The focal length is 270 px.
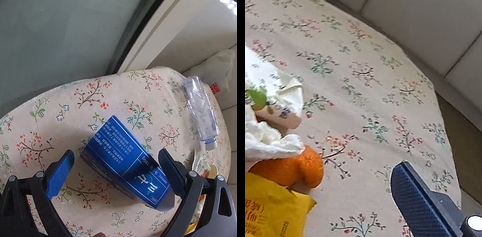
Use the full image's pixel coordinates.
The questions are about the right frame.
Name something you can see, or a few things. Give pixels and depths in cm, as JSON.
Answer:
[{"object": "table", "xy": [370, 85], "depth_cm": 38.5}]

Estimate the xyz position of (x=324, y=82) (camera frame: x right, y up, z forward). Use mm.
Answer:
(-47, 44, 332)

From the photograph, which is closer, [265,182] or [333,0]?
[265,182]

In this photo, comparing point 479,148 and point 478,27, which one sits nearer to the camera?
point 478,27

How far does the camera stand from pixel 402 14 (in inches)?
36.91

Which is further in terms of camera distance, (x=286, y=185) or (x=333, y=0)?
(x=333, y=0)

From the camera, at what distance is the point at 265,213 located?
16.5cm

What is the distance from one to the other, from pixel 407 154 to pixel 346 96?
106 millimetres

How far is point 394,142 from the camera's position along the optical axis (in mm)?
331

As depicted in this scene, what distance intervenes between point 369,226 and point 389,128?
0.440 feet

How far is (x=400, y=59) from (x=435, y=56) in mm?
559

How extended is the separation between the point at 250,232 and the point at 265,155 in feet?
0.173

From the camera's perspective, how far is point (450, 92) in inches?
41.98

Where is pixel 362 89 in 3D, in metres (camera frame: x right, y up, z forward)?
(-0.001, 0.038, 0.364)

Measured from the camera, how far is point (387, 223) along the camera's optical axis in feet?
0.846

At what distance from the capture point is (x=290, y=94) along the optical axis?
25.3 centimetres

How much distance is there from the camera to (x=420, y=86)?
1.553ft

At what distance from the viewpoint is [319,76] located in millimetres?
335
